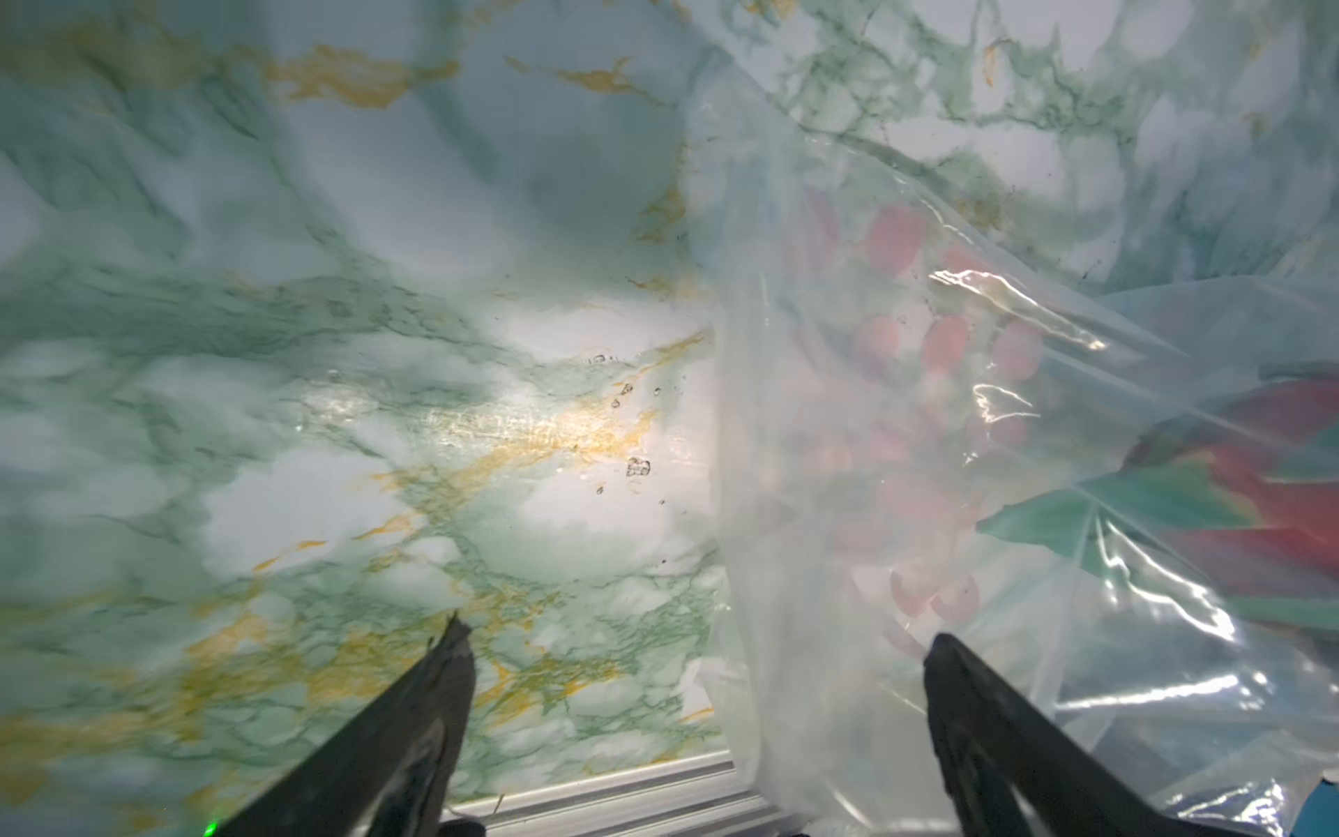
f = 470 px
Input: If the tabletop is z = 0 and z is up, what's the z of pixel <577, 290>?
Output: 0.000 m
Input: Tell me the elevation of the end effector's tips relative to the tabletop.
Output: 0.082 m
